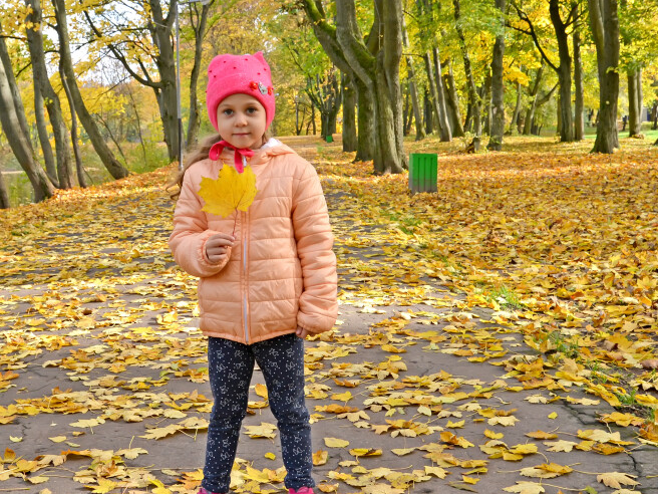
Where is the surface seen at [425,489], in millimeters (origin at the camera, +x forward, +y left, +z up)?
(3535, -424, -1076)

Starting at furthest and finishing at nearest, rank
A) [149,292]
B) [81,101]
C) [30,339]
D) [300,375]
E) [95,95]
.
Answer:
[95,95] → [81,101] → [149,292] → [30,339] → [300,375]

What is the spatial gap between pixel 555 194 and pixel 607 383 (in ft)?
29.5

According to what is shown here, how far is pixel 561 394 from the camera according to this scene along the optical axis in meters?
4.65

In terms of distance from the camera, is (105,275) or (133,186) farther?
(133,186)

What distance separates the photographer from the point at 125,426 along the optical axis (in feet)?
14.2

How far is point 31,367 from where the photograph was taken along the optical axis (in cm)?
538

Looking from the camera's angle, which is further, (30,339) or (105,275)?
(105,275)

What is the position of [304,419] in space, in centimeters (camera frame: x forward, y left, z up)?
(315, 10, -69)

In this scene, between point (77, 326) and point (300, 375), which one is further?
point (77, 326)

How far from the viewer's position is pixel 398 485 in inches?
140

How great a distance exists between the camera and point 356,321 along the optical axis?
6.44 m

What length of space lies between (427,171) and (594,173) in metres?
4.10

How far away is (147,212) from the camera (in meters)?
14.9

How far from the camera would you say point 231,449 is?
3198 mm

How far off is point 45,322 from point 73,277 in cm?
209

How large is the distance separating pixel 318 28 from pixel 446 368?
51.3ft

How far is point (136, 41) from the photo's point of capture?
90.9ft

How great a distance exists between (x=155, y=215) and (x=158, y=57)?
14781 millimetres

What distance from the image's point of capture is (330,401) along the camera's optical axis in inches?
185

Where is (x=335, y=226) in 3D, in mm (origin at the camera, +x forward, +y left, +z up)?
(11561, -84, 311)

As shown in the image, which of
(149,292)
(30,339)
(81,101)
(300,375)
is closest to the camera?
(300,375)

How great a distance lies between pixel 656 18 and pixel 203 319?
3550 centimetres
